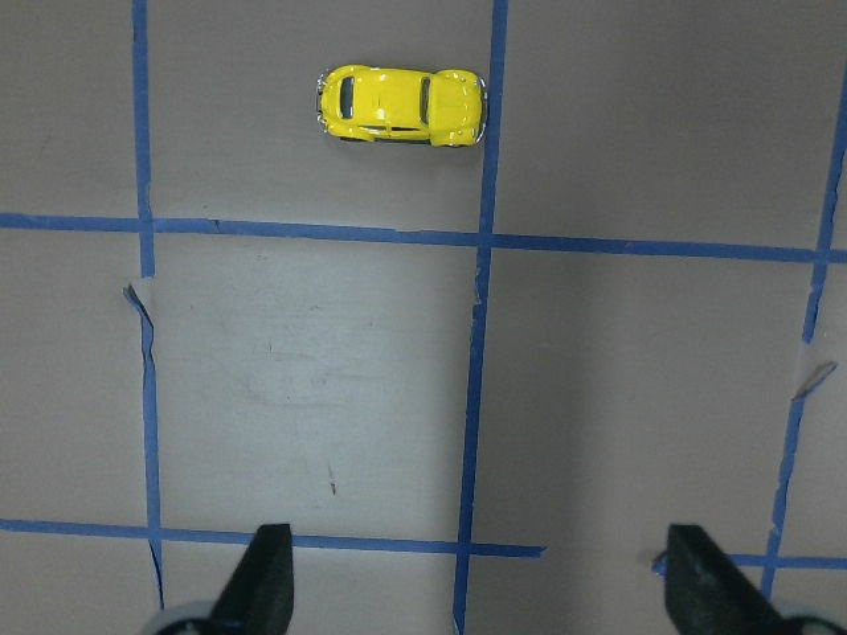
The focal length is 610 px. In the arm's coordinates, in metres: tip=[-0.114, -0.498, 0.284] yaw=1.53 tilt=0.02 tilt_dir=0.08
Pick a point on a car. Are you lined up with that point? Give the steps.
Car: pixel (365, 102)
Spot straight below the gripper: (446, 345)
Error right in the picture ≈ -0.049 m
Error up in the picture ≈ 0.166 m
Picture right, in the arm's axes = (cos(yaw), sin(yaw)) = (cos(1.53), sin(1.53)) = (0.041, 0.999)
Picture up, in the arm's axes = (-sin(yaw), cos(yaw)) = (-0.999, 0.041)
Move = error right × picture right + error up × picture up = -0.049 × (0.041, 0.999) + 0.166 × (-0.999, 0.041) = (-0.168, -0.042) m
Goal = tip + move = (-0.114, -0.498) + (-0.168, -0.042) = (-0.282, -0.540) m
Length of the move = √((-0.168)² + (-0.042)²) = 0.173 m
Lined up (within 0.02 m)? 0.173 ≥ 0.02, so no
